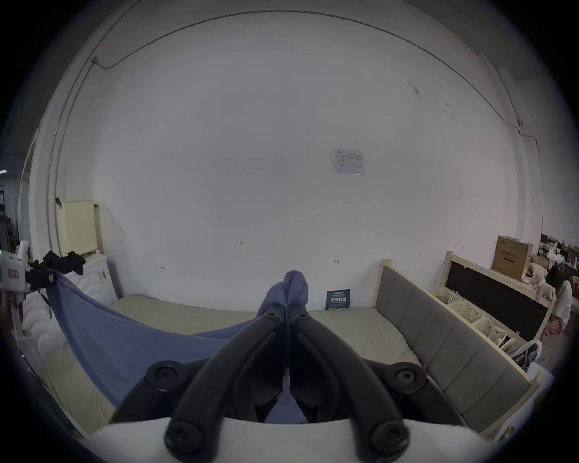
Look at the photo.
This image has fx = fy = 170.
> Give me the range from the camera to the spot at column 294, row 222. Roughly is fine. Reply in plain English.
From the lens, the spot at column 294, row 222 is about 1016 mm away.
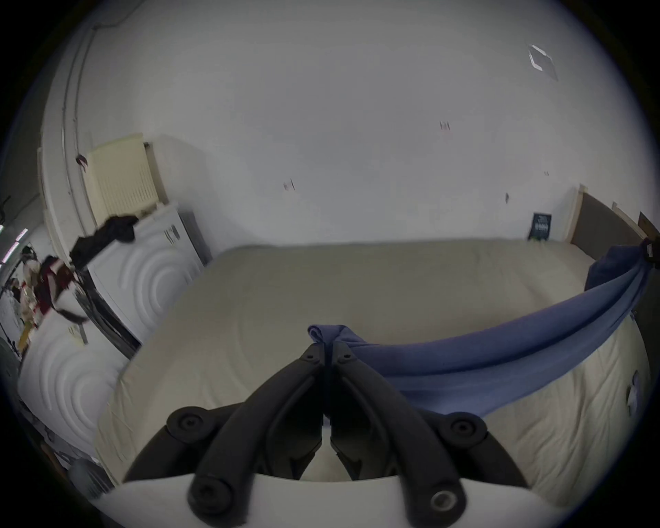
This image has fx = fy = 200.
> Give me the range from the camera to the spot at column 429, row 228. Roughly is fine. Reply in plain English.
From the lens, the spot at column 429, row 228 is about 761 mm away.
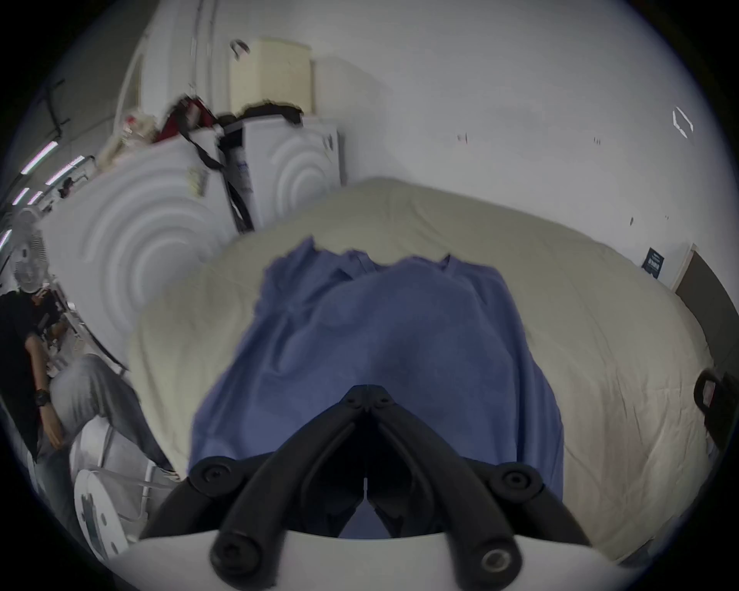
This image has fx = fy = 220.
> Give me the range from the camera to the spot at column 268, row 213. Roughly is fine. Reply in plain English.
From the lens, the spot at column 268, row 213 is about 704 mm away.
